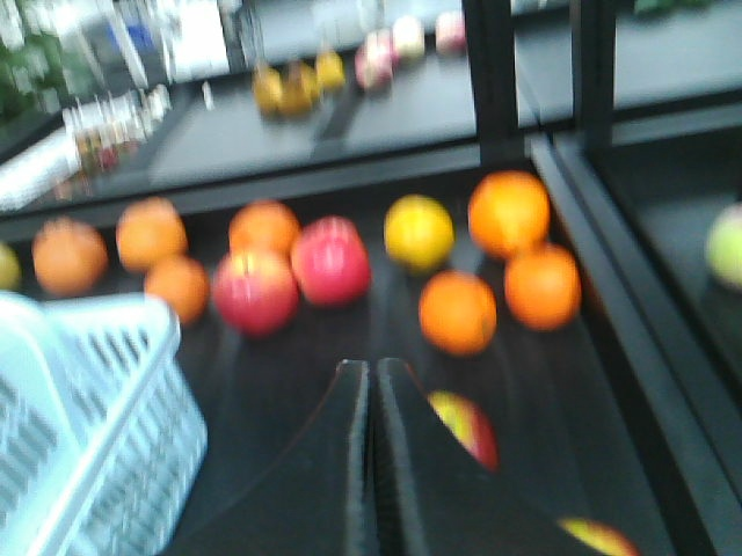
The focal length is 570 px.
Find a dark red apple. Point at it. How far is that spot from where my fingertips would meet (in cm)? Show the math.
Where the fingertips would meet: at (371, 401), depth ≈ 12.0 cm
Dark red apple: at (331, 265), depth ≈ 62.8 cm
Forward = object depth − fingertip depth = 62.8 − 12.0 = 50.8 cm
Right of the fingertips ≈ -4.4 cm
Down from the fingertips ≈ -2.2 cm
Distance = √(forward² + right² + down²) = √(50.8² + (-4.4)² + (-2.2)²) = 51.0 cm
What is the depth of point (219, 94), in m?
1.550
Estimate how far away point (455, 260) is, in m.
0.710
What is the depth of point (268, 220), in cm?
72.3
